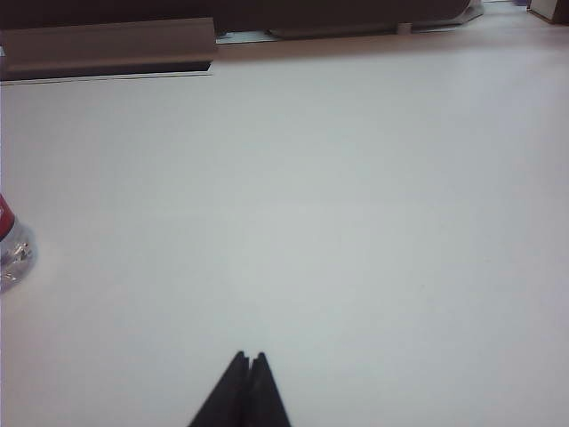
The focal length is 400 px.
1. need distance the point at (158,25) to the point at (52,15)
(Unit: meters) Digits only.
0.192
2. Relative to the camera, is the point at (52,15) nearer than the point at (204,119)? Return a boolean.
False
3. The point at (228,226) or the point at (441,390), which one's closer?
point at (441,390)
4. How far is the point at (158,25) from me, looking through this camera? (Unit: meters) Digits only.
0.668
